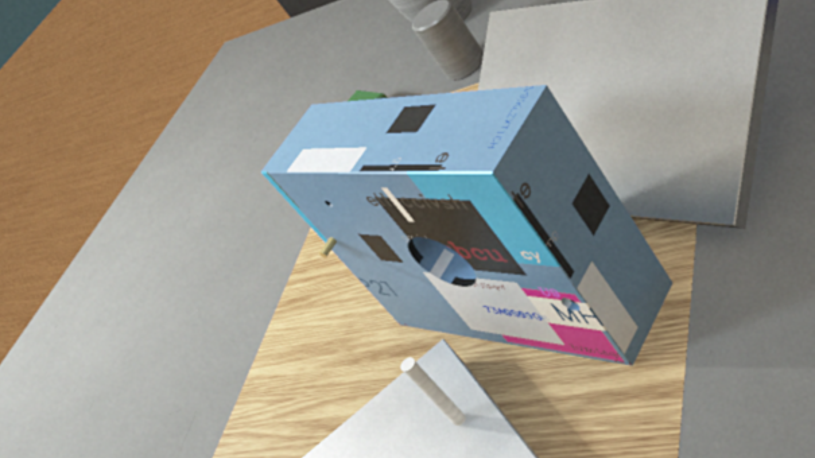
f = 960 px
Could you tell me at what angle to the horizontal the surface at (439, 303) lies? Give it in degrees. About 90°
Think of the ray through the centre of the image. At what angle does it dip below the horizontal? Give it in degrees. About 33°
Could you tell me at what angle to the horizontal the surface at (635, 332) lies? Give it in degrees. About 90°
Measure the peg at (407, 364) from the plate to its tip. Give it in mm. About 43 millimetres
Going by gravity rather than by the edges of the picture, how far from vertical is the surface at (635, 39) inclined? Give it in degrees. About 57°
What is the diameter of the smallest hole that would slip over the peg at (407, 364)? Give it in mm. About 7 millimetres
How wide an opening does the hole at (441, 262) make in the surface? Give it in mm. About 36 millimetres
